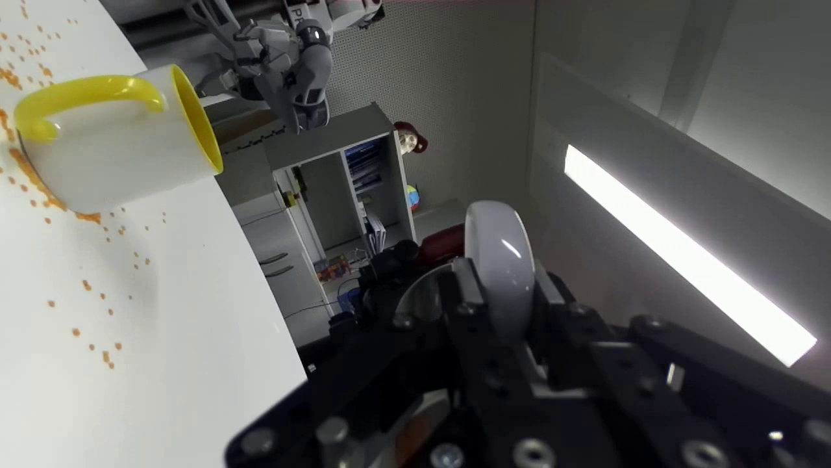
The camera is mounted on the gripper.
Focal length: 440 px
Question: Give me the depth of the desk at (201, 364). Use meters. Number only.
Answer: 0.410

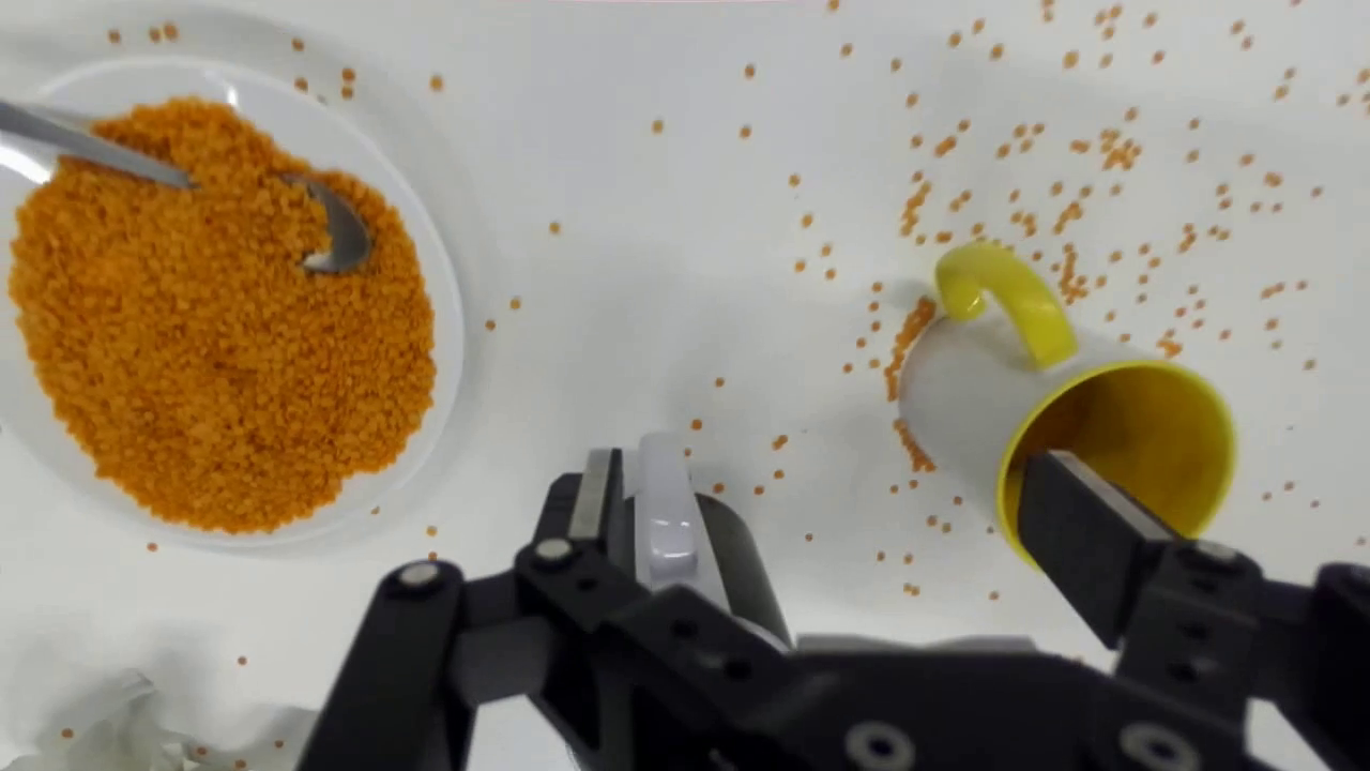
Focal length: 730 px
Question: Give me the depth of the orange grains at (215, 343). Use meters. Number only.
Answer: 0.290

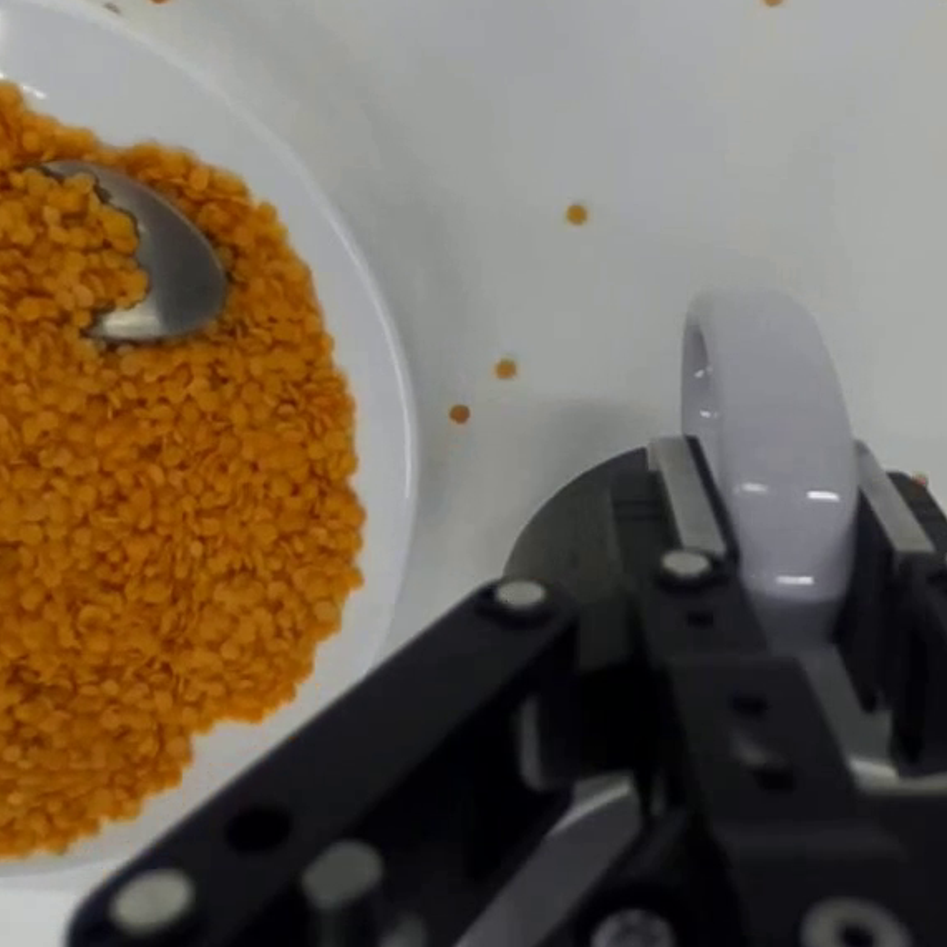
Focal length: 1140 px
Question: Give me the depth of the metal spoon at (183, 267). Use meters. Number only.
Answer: 0.216

